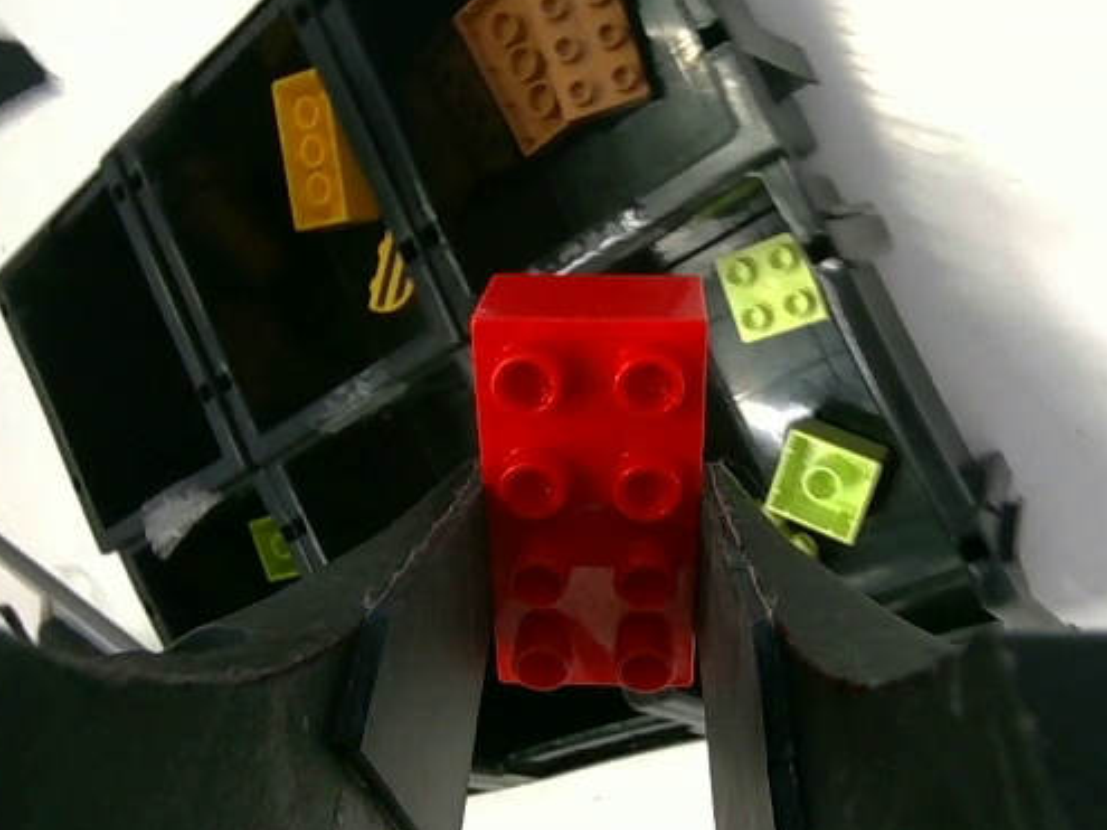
Operator: Thinking about the red lego at column 589, row 359, would the orange brick at column 329, row 191 need to go farther away from the camera or closer to the camera to end up in the same spot?
Robot: closer
Operator: Ignoring horizontal offset, is the red lego at column 589, row 359 down or up from the orange brick at column 329, row 191 in the frame?
Robot: down
Operator: The orange brick at column 329, row 191: which way does the red lego at column 589, row 359 have to move to get there, right or left?
Robot: left
Operator: Considering only width, is the red lego at column 589, row 359 narrow enough to pass between fingers opened to 5.7 centimetres?
Robot: yes
